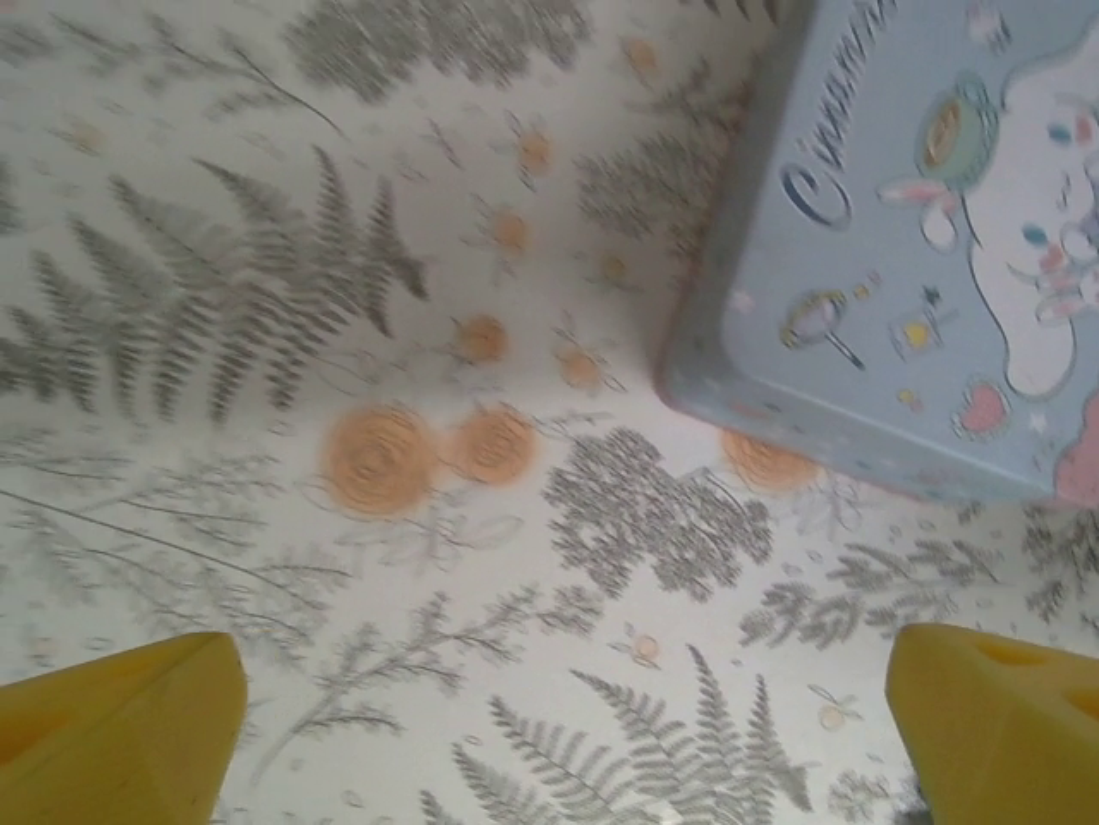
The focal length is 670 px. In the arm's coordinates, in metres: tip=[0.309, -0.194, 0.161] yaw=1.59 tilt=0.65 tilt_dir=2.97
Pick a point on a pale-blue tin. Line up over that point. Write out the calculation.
Pale-blue tin: pixel (893, 258)
Spot straight below the gripper: (508, 585)
Offset right in the picture ~ 0.104 m
Offset up in the picture ~ 0.092 m
Picture right, in the arm's axes = (cos(yaw), sin(yaw)) = (cos(1.59), sin(1.59)) = (-0.019, 1.000)
Picture up, in the arm's axes = (-sin(yaw), cos(yaw)) = (-1.000, -0.019)
Move = offset right * picture right + offset up * picture up = 0.104 * (-0.019, 1.000) + 0.092 * (-1.000, -0.019) = (-0.094, 0.102) m
Goal = tip + move = (0.309, -0.194) + (-0.094, 0.102) = (0.215, -0.092) m
Distance to move = sqrt((-0.094)**2 + 0.102**2) = 0.139 m
Lined up to begin with (within 0.02 m)? 0.139 >= 0.02, so no
